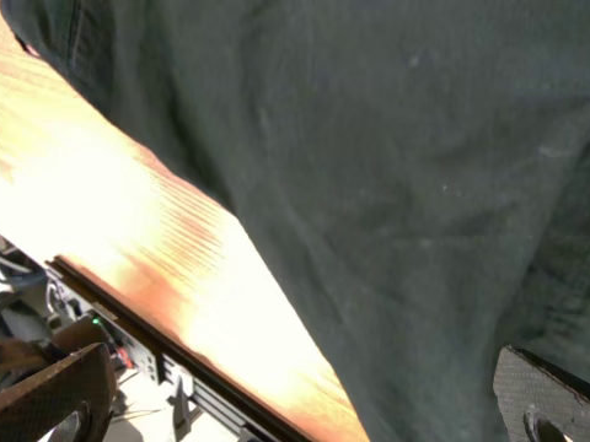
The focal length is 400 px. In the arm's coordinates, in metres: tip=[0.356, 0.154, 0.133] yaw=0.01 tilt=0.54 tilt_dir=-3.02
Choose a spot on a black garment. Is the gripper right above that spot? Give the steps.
Black garment: pixel (446, 147)
Spot straight below the gripper: (447, 188)
Offset right in the image ≈ -0.004 m
Offset up in the image ≈ 0.019 m
Image right, in the arm's axes = (cos(yaw), sin(yaw)) = (cos(0.01), sin(0.01)) = (1.000, 0.010)
Image up, in the arm's axes = (-sin(yaw), cos(yaw)) = (-0.010, 1.000)
Move = offset right * image right + offset up * image up = -0.004 * (1.000, 0.010) + 0.019 * (-0.010, 1.000) = (-0.004, 0.019) m
Goal = tip + move = (0.356, 0.154) + (-0.004, 0.019) = (0.352, 0.173) m
Distance to move = sqrt((-0.004)^2 + 0.019^2) = 0.019 m
Lined up (within 0.02 m)? 0.019 < 0.02, so yes
